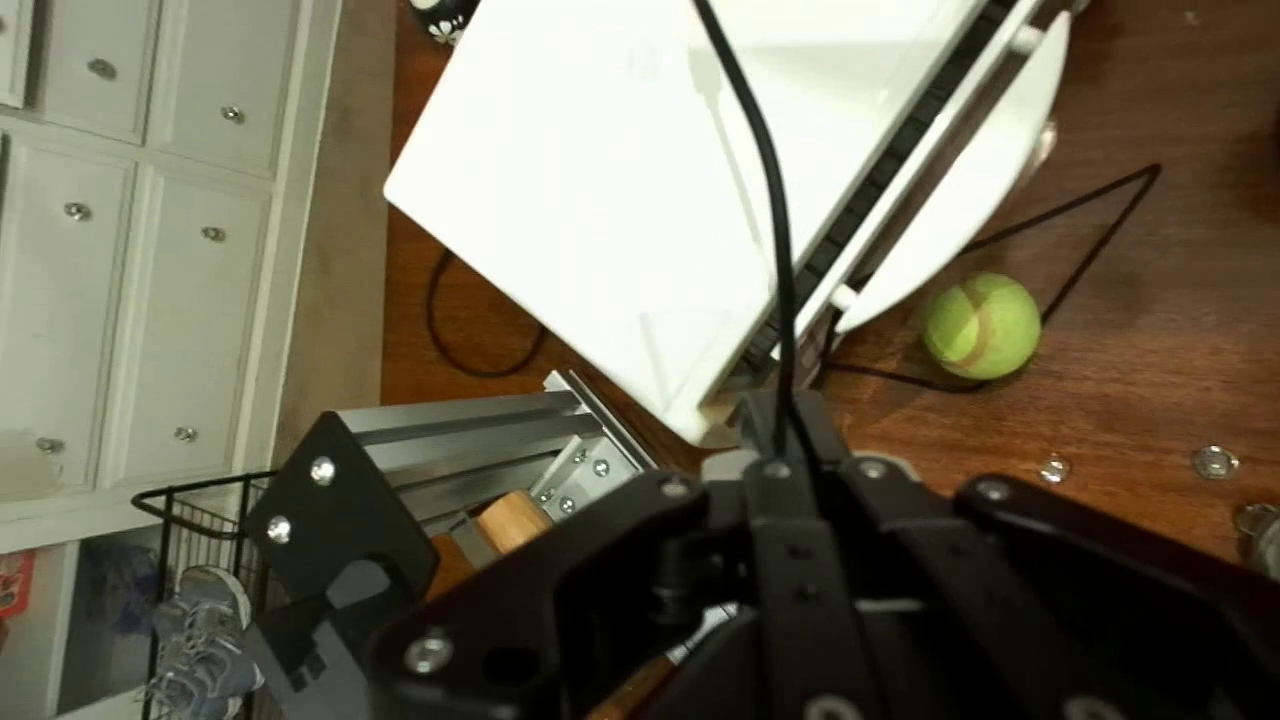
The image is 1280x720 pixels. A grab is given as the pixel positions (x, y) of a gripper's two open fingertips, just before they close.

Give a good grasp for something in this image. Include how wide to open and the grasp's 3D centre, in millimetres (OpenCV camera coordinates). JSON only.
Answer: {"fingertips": [[907, 320], [1060, 337]], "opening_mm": 82, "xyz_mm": [197, -20, 431]}

